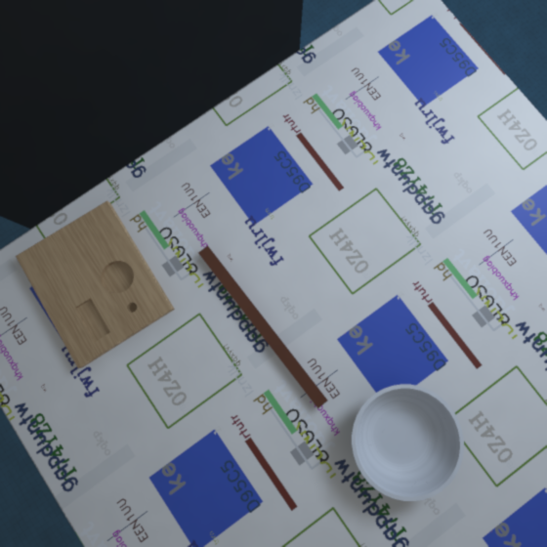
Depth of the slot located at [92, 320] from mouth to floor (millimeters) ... 4
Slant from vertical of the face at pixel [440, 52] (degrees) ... 90
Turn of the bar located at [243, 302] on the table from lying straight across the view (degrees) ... 52
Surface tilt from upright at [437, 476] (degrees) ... 32
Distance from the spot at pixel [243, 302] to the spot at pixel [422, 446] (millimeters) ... 187
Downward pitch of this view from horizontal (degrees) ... 82
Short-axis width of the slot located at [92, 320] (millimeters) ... 16
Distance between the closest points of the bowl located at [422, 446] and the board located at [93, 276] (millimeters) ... 173
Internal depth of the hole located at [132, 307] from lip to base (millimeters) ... 6
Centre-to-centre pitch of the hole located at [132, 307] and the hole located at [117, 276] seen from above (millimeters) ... 30
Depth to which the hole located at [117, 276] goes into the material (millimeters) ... 6
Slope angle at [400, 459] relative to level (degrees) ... 2
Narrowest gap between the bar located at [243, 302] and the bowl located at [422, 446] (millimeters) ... 27
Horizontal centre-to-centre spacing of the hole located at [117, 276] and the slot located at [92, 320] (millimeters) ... 42
